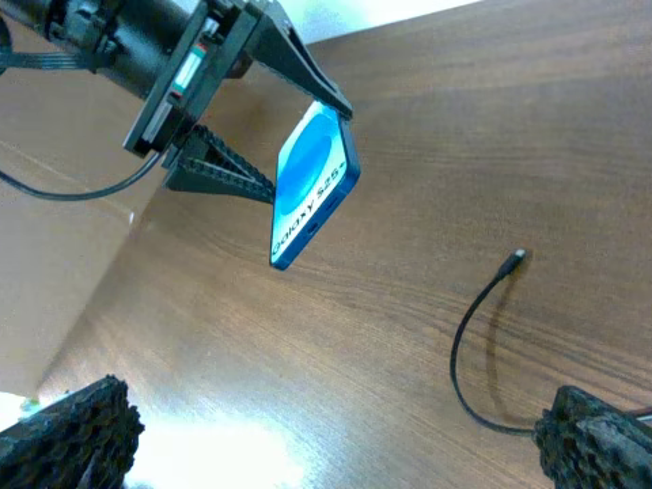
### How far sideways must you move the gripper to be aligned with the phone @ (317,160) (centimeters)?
left by 1.6

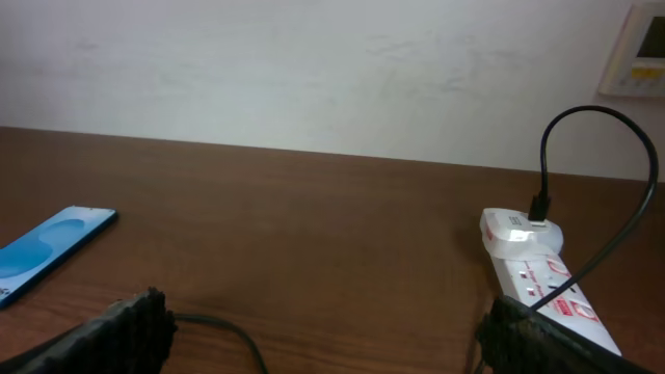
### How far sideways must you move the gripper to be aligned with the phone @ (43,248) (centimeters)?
left by 31.5

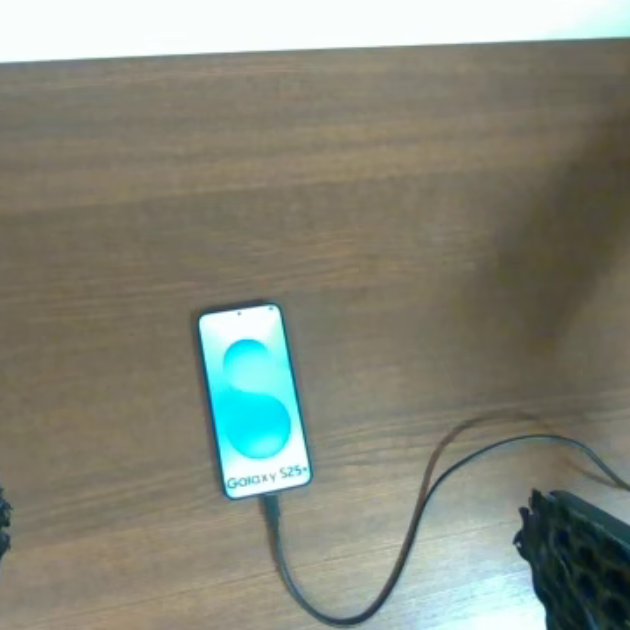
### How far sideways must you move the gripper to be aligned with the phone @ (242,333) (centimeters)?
left by 2.9

